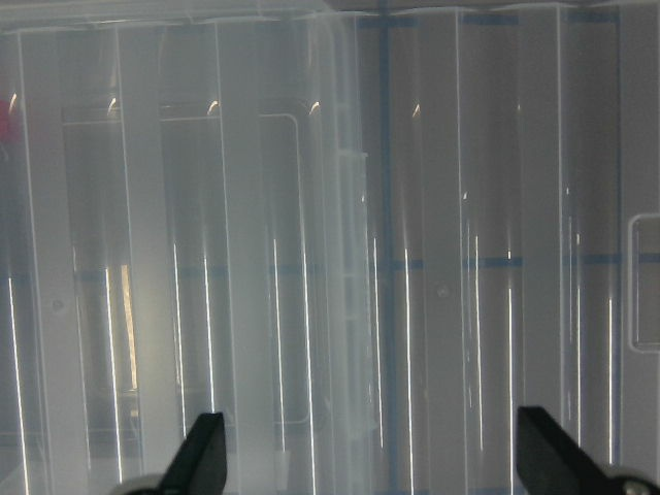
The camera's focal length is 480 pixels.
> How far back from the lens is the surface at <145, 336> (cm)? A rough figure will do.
approximately 48 cm
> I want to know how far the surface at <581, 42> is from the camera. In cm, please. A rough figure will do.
approximately 47 cm
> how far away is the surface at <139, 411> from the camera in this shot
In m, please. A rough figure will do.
approximately 0.48 m
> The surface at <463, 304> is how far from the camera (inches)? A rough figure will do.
approximately 19 in
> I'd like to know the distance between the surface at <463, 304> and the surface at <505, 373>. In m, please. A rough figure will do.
approximately 0.09 m
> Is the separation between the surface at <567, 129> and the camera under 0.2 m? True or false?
false
